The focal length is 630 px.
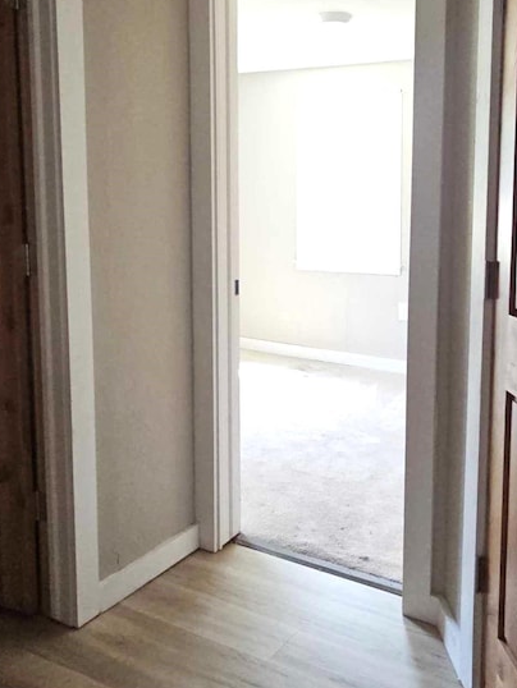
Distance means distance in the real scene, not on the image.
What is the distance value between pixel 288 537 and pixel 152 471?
25.8 inches

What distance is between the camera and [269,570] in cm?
240

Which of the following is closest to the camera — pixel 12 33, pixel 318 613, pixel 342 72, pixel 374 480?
pixel 12 33

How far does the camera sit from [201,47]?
85.6 inches

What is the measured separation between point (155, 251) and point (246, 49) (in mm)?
2746

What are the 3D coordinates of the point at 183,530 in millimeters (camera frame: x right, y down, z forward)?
(-278, 699, 2505)

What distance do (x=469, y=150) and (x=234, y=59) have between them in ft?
3.38

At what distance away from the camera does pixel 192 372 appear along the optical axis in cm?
245

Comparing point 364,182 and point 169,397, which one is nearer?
point 169,397

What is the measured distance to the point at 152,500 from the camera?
2356mm

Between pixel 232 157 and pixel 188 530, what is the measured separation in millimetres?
1431

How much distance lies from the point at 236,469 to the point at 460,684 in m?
1.09

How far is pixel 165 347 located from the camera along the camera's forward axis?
2.33m

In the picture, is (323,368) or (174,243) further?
(323,368)

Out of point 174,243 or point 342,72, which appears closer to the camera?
point 174,243

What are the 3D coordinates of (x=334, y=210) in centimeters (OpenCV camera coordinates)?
(64, -113, 516)

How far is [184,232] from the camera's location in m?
2.33

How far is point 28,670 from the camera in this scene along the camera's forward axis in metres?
1.96

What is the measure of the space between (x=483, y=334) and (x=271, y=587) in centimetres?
125

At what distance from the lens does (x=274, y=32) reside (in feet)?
12.5

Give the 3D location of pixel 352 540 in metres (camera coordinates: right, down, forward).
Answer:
(0.38, 0.78, 2.58)

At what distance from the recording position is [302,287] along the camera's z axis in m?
5.44

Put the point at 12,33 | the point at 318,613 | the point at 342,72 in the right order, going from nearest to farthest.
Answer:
1. the point at 12,33
2. the point at 318,613
3. the point at 342,72
